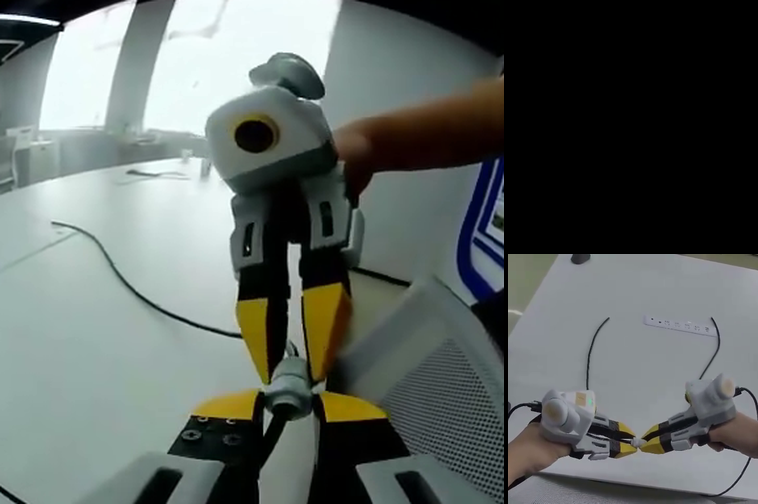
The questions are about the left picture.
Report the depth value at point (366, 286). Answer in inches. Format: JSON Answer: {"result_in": 91.2}
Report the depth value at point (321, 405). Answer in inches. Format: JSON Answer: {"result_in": 3.6}
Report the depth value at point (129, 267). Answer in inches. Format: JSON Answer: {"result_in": 18.6}
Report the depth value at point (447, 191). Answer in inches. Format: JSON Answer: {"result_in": 76.3}
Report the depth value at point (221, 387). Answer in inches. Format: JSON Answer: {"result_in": 11.0}
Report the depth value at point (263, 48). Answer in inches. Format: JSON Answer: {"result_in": 83.1}
